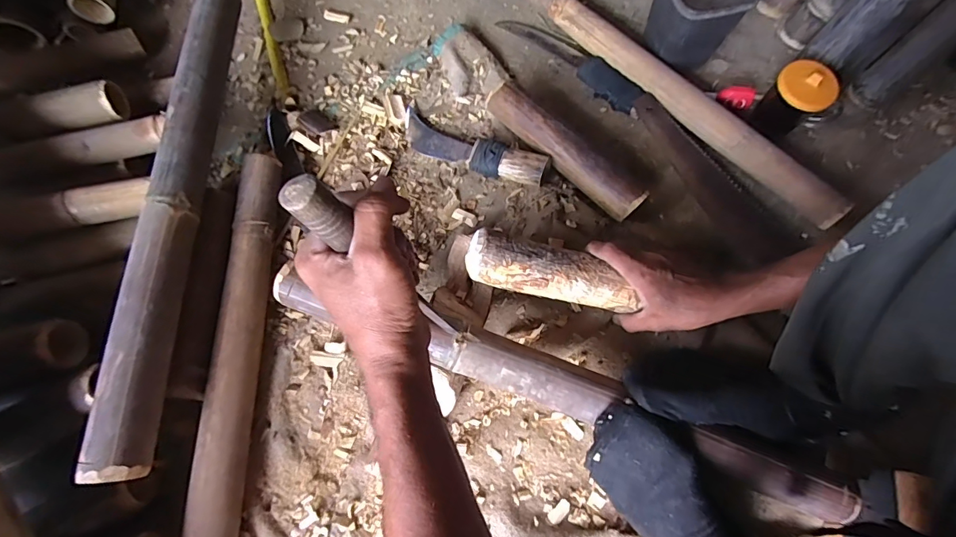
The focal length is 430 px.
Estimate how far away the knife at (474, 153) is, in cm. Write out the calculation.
Edge pixels: (406, 125), (542, 177)
Actual size parallel to the image plane ≈ 21.5 cm
Size in pixels = √((542 − 406)² + (177 − 125)²) = 146 px
Distance = focal length × actual size ÷ size in pixels = 430 × 21.5 ÷ 146 = 63.3 cm
